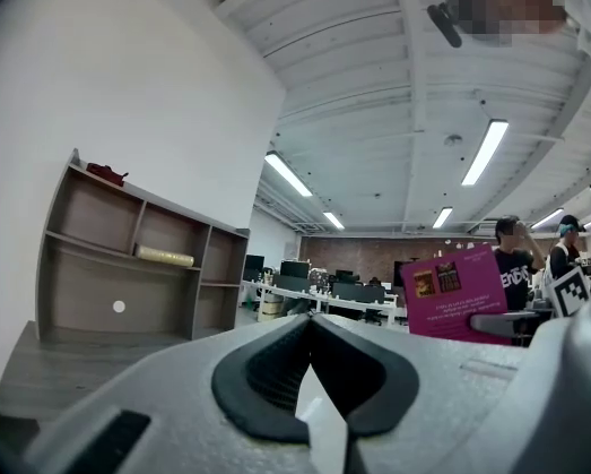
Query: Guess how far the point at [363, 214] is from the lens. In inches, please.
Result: 171.7in
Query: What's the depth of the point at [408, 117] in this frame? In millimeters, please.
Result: 1421mm
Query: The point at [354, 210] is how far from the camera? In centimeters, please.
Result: 422.9cm
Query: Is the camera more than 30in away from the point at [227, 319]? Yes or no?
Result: yes
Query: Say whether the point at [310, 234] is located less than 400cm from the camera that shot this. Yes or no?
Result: no
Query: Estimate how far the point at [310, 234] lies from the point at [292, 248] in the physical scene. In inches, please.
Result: 29.6in
